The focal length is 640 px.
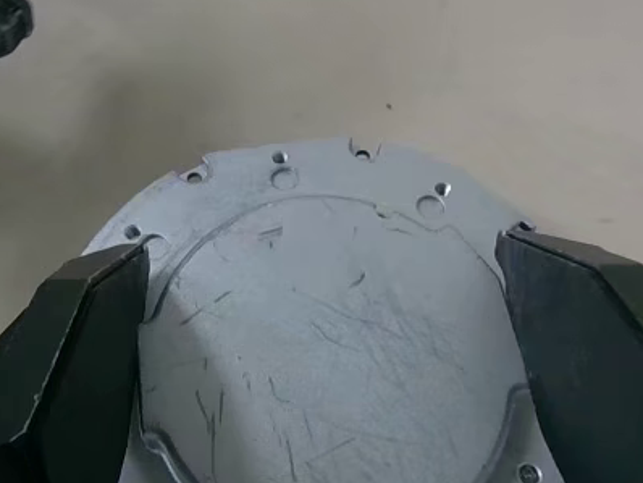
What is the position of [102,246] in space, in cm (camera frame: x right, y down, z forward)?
(-3.7, 0.1, 10.5)

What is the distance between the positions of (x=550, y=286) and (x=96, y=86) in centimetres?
13.2

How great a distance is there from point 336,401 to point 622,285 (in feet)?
0.131

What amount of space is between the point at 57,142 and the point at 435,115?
0.320 feet

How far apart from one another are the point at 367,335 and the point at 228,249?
0.026 meters

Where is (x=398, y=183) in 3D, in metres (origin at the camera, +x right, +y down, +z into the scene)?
(0.013, -0.010, 0.110)

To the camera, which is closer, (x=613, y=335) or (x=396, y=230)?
(x=613, y=335)

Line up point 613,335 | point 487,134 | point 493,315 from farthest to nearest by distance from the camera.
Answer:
1. point 487,134
2. point 493,315
3. point 613,335

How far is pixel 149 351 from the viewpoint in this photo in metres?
0.097

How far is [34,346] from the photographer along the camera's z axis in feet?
0.218

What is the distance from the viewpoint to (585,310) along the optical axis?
0.269 feet

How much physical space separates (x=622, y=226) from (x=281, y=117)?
8.1cm

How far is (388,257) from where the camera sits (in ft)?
0.342

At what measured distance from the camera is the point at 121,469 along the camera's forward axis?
0.090 meters

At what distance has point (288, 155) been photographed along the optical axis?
0.369 feet

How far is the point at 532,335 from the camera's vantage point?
0.315 ft

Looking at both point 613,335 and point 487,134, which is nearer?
point 613,335

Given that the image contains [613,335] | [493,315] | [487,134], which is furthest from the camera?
[487,134]

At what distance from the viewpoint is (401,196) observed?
0.360ft

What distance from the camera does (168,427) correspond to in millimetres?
92

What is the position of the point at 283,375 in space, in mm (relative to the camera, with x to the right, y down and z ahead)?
(-6, 19, 95)

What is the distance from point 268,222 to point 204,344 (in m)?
0.023

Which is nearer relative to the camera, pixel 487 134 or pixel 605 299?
pixel 605 299
